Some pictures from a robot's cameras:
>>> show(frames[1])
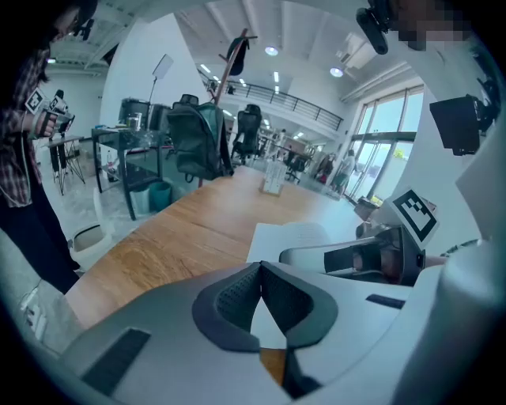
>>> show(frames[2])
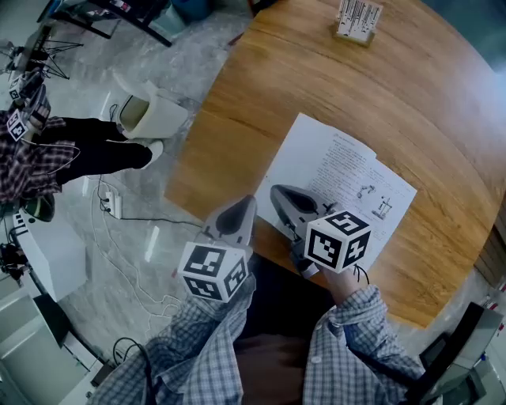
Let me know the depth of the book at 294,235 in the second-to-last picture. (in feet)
1.1
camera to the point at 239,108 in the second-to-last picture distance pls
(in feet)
15.8
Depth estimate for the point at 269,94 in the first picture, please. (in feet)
14.2
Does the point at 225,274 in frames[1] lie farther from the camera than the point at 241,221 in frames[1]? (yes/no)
No
